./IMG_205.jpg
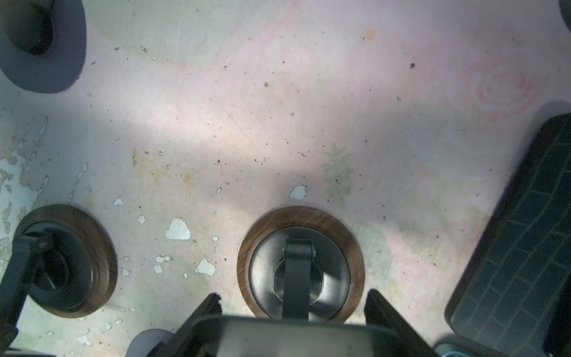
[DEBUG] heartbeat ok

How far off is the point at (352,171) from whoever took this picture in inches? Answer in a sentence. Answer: In camera coordinates, the point at (352,171) has a depth of 5.5 inches.
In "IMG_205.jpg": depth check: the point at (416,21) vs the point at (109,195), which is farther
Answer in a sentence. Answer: Of the point at (416,21) and the point at (109,195), the more distant from the viewpoint is the point at (109,195).
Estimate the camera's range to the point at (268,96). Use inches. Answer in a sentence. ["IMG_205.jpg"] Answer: The camera is separated from the point at (268,96) by 5.5 inches.
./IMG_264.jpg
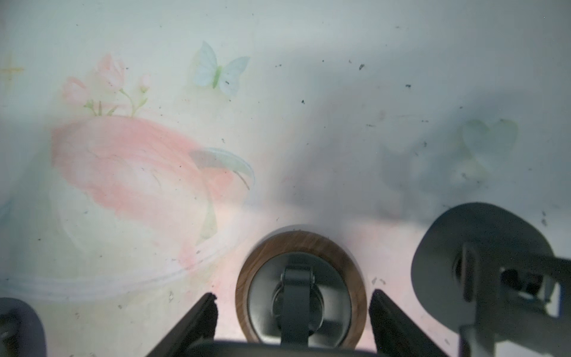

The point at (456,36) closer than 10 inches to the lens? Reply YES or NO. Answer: YES.
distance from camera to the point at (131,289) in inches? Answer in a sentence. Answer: The distance between the lens and the point at (131,289) is 6.6 inches.
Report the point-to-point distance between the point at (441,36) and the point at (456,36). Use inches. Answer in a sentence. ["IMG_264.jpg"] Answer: As the crow flies, the point at (441,36) to the point at (456,36) is 0.4 inches.
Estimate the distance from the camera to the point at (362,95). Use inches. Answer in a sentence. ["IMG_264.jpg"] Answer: Measured from the camera, the point at (362,95) is 5.7 inches away.
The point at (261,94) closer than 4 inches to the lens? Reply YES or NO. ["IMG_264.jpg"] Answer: NO.
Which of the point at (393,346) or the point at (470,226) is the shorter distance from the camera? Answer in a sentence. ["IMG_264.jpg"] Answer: Of the point at (393,346) and the point at (470,226), nearest the camera position is the point at (393,346).
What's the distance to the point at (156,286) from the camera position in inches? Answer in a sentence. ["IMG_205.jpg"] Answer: Judging by eye, the point at (156,286) is 6.7 inches from the camera.
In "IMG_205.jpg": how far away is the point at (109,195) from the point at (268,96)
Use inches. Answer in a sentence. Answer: Measured in 3D, the distance from the point at (268,96) to the point at (109,195) is 5.8 inches.
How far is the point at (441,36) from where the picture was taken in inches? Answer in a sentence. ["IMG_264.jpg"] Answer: The distance from the camera to the point at (441,36) is 5.4 inches.
